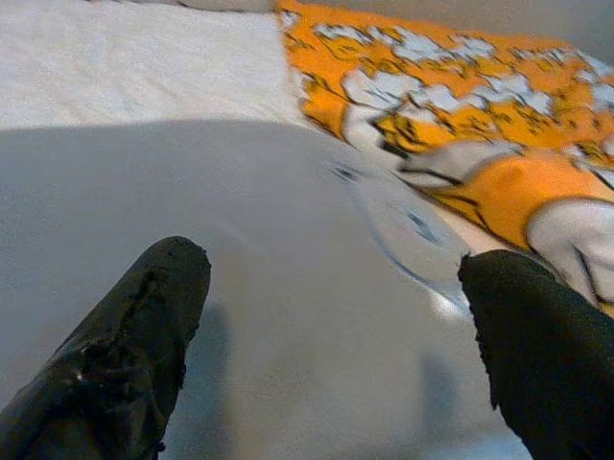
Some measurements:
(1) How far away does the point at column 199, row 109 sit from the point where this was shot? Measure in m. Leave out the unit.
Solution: 0.534
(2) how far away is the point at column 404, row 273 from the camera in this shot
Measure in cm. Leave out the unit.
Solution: 17.0
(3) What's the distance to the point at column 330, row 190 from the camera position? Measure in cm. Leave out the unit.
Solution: 19.0
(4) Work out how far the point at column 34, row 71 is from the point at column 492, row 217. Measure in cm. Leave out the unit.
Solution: 63.3
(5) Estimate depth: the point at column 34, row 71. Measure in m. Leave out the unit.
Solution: 0.555
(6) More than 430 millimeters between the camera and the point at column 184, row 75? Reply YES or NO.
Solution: YES
